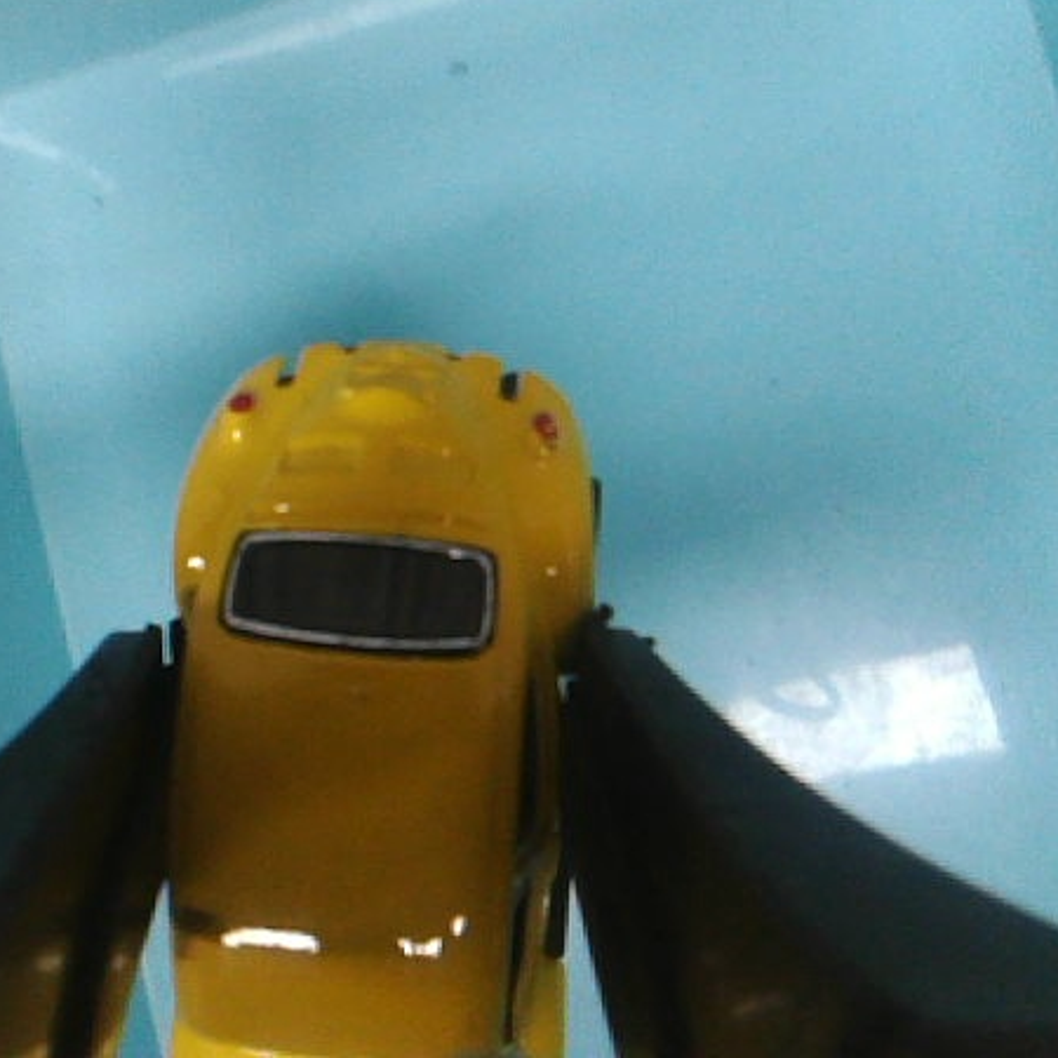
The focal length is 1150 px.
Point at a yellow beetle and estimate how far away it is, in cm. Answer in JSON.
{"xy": [384, 541], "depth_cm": 11.0}
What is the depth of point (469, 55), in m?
0.24
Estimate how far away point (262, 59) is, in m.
0.25
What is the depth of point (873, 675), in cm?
22.4
